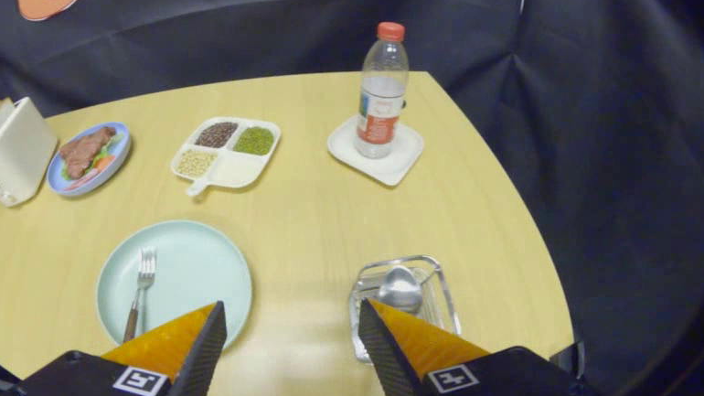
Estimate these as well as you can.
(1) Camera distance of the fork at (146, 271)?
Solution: 28.7 cm
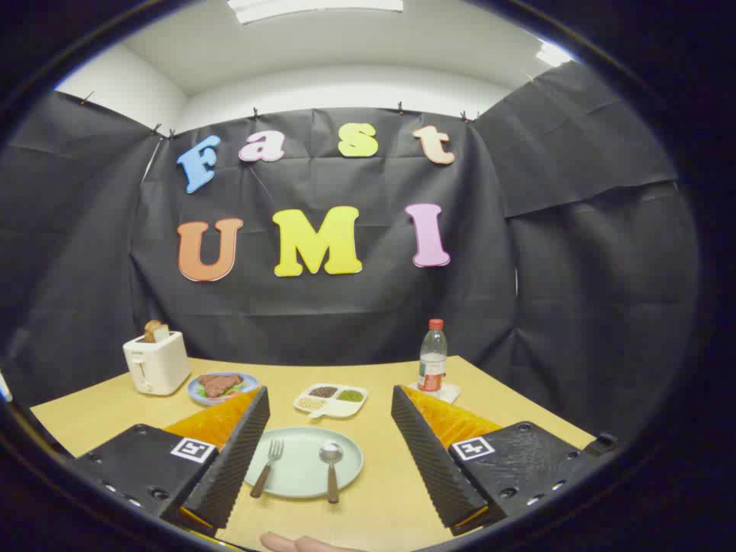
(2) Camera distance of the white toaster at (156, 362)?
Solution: 38.5 cm
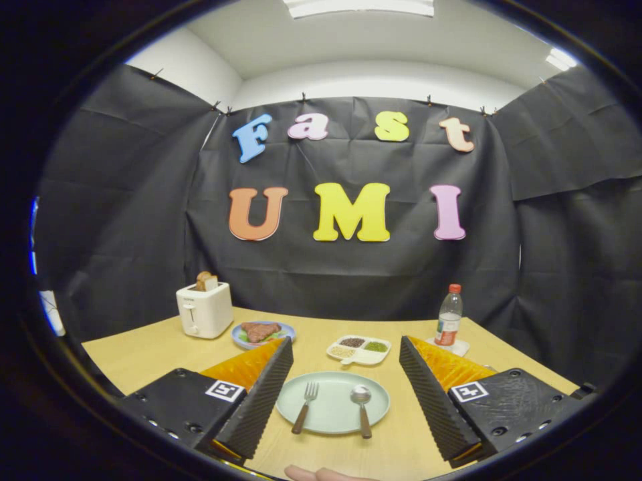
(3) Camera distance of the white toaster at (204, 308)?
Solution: 51.3 cm
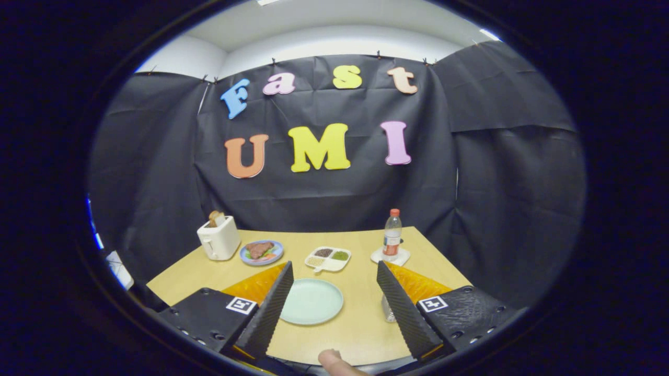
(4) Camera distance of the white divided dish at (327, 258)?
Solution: 60.3 cm
